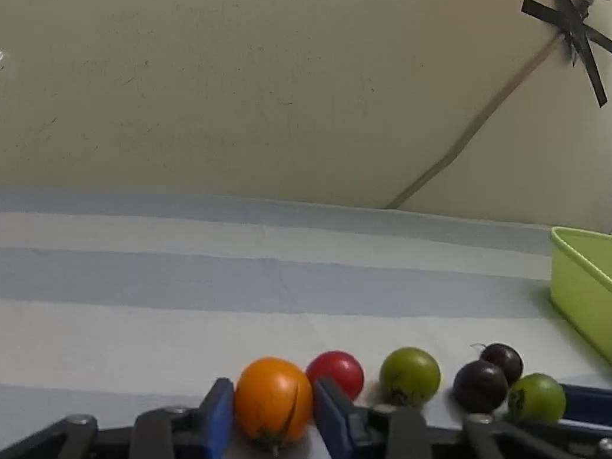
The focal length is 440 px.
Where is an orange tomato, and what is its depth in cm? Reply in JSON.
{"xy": [274, 392], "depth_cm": 14.8}
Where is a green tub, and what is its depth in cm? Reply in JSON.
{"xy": [601, 275], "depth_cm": 24.2}
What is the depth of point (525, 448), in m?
0.078
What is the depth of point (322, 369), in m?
0.179
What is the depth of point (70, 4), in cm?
26.4
